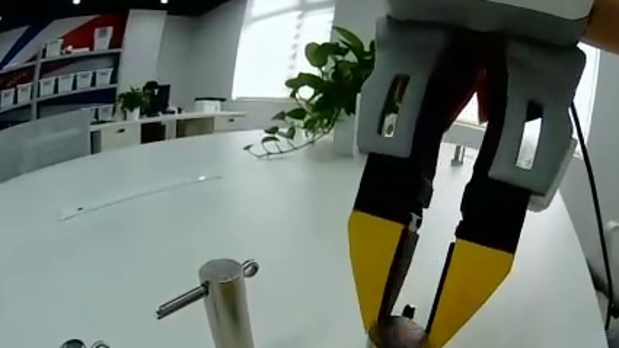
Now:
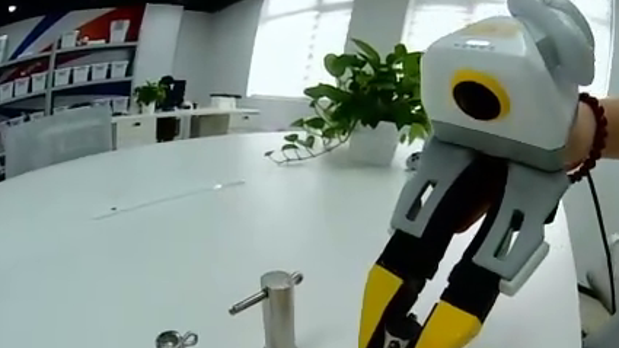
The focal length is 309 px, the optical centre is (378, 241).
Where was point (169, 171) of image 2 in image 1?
[144, 169]
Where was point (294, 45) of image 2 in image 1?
[278, 46]
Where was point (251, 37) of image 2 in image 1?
[235, 39]
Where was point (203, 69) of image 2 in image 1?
[187, 73]
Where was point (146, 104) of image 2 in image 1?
[130, 110]
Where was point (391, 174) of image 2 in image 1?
hidden
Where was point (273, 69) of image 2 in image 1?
[257, 70]
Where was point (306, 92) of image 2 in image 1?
[288, 84]
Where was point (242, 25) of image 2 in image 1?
[226, 28]
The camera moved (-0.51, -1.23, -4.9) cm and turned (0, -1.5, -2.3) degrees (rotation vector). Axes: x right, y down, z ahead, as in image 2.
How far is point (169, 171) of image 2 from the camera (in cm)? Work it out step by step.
Match in image 1: (144, 169)
Lens distortion: too large to triangulate
Estimated depth ≈ 53.7 cm
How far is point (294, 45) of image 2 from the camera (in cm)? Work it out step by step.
Match in image 1: (278, 46)
Lens distortion: too large to triangulate
Estimated depth ≈ 308.0 cm
